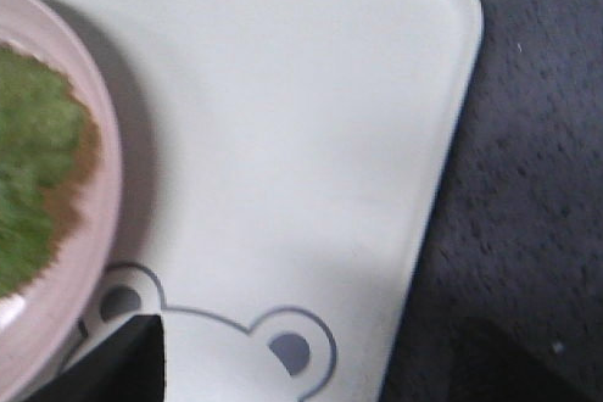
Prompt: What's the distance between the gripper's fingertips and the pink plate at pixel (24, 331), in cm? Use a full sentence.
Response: The pink plate at pixel (24, 331) is located 16.8 centimetres from the end effector's fingertips.

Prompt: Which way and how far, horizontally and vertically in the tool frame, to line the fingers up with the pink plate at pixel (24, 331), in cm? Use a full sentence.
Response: The in-plane displacement from the gripper axis to the pink plate at pixel (24, 331) amounts to 11.3 centimetres to the left and 6.1 centimetres down.

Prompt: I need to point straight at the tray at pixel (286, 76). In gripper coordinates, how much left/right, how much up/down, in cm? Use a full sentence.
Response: To line the gripper up with the tray at pixel (286, 76) in its own frame, it should move 0.9 centimetres to the left and 3.3 centimetres up.

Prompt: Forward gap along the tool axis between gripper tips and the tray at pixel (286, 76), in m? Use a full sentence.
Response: For the fingertips to be even with the tray at pixel (286, 76), the arm must advance 0.151 metres.

